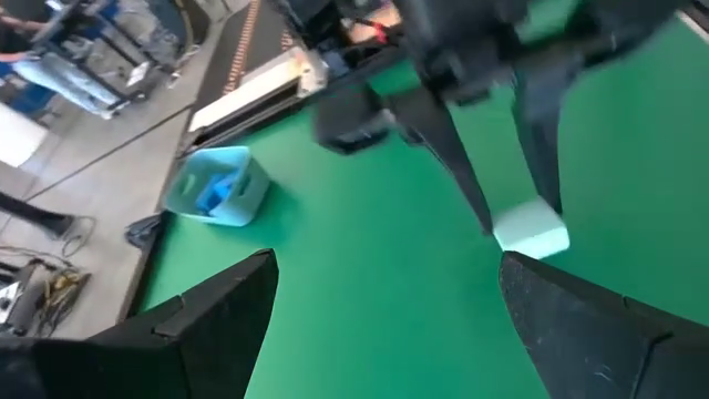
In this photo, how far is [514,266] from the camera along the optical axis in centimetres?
9.8

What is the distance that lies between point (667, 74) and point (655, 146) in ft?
0.262

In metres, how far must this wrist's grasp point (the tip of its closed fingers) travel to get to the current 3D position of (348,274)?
0.264

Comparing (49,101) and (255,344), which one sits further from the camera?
(49,101)

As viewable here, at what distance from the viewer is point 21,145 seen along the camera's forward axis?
5119 mm

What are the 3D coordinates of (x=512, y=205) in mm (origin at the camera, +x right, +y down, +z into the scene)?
(139, 3, 321)

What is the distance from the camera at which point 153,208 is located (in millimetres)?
2725

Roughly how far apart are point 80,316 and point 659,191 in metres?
3.184

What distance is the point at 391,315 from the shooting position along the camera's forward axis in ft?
1.042

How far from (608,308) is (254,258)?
83mm

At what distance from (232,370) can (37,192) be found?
6.010 m

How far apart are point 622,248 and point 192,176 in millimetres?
554

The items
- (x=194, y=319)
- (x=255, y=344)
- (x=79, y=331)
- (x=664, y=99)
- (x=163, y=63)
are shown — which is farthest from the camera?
(x=163, y=63)

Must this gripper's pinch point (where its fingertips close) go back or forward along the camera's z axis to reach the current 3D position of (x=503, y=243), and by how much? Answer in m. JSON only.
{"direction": "forward", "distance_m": 0.081}

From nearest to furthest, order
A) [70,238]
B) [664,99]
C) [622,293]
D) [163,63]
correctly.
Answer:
[622,293], [664,99], [70,238], [163,63]

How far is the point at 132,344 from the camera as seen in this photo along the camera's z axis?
0.054m

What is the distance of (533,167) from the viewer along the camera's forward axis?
0.196 meters

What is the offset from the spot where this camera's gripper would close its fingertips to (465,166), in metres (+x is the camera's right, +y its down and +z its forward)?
(0.049, -0.039, 0.087)

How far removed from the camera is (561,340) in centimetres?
8.0

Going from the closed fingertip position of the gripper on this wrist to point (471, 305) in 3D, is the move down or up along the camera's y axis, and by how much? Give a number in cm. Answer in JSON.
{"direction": "down", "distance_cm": 6.3}

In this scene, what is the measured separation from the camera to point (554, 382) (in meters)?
0.083

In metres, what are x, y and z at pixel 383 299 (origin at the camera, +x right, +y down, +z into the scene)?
(0.024, 0.089, 0.330)

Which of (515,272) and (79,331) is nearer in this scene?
(515,272)

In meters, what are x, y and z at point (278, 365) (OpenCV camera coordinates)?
(-0.078, 0.160, 0.352)

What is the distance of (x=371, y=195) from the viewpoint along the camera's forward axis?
409 millimetres

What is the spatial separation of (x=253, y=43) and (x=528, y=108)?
12.159ft

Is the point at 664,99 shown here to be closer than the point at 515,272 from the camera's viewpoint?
No
